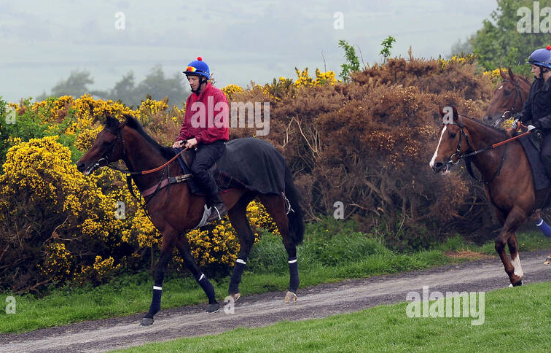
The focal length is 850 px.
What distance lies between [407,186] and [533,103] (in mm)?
4382

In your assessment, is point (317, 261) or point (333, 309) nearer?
point (333, 309)

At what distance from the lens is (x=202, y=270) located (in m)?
15.1

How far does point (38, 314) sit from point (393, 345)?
639 cm

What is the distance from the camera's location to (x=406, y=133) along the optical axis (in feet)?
56.0

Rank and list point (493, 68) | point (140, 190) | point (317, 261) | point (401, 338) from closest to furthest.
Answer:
point (401, 338) → point (140, 190) → point (317, 261) → point (493, 68)

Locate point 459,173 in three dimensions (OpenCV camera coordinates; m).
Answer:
(3.78, -0.06, 17.73)

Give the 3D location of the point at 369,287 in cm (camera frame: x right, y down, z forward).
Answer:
(158, 187, 1447)

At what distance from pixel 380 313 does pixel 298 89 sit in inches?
370

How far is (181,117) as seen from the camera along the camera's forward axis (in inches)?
728

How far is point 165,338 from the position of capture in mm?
11532

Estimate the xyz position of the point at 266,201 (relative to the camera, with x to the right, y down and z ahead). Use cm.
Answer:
(-15, 40, 1371)

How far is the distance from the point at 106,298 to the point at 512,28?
19.7 meters

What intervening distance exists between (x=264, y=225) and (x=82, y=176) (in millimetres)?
3847

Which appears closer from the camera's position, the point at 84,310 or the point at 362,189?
the point at 84,310

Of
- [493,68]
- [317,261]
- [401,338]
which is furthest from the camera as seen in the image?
[493,68]

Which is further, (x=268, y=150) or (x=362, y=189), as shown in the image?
(x=362, y=189)

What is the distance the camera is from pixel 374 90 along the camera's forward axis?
1817 cm

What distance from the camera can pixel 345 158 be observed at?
1782 centimetres

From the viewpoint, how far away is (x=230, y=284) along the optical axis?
13454mm

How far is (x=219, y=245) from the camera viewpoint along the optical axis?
15.0 meters

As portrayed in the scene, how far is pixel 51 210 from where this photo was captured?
580 inches

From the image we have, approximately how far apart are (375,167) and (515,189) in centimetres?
486
